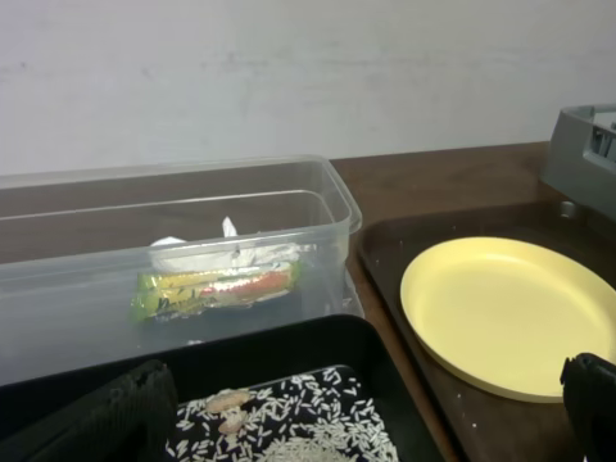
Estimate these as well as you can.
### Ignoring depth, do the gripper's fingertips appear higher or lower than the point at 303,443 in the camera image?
higher

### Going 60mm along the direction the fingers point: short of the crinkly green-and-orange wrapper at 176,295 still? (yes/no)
yes

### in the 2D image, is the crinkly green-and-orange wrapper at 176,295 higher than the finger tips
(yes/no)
yes

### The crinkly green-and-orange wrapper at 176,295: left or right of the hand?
left

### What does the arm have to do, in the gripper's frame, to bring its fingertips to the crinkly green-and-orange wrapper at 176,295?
118mm to the left, 77mm down, 143mm forward

